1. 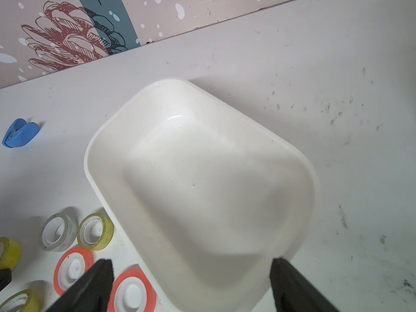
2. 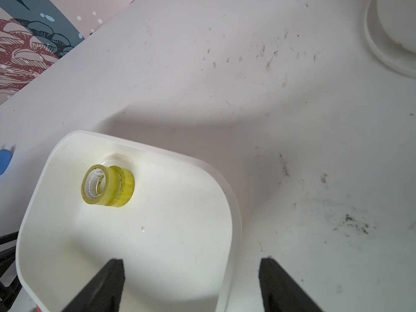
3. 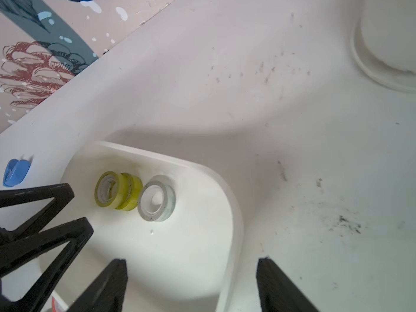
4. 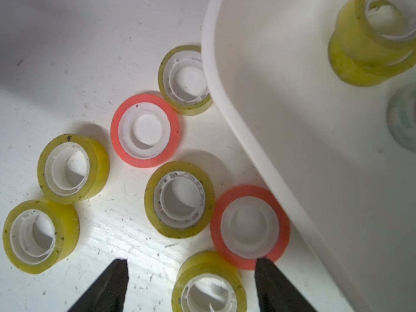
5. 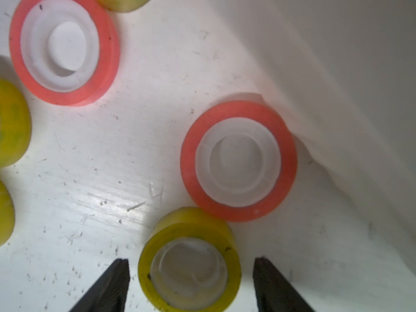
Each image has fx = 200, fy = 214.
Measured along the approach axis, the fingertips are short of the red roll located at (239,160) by 2.5 cm.
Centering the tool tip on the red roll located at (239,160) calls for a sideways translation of 2.4 cm right.
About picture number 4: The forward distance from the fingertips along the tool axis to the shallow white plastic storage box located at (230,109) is 2.0 cm.
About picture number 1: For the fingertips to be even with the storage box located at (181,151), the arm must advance 20.0 cm.
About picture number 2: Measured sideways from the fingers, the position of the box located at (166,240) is 2.7 cm left.
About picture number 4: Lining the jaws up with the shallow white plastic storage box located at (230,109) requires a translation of 1.6 cm right and 6.7 cm up.
